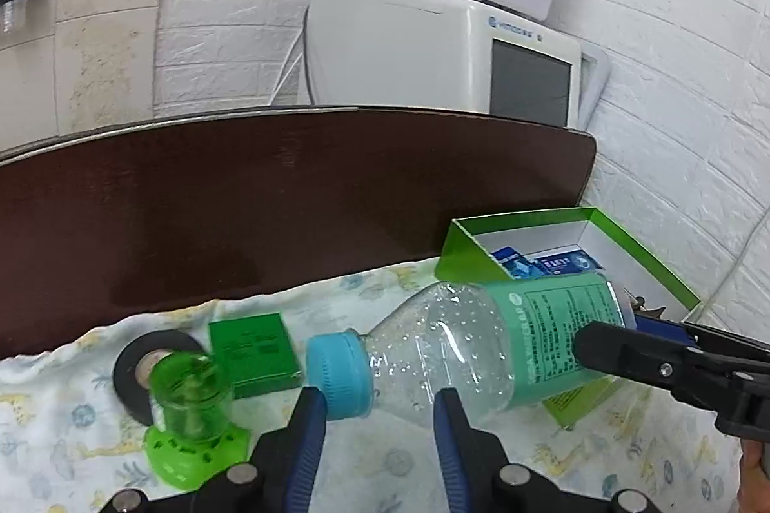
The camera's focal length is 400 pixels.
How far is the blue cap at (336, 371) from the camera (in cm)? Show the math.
Real size ≈ 2.8 cm
Endpoints: (330, 333), (345, 418)
Size in the image = √((345 − 330)² + (418 − 333)²) = 86 px
Distance from the camera = focal length × real size / size in the image = 400 × 2.8 / 86 = 13.0 cm
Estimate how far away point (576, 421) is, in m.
0.295
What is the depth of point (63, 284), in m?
0.203
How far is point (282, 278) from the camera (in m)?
0.311
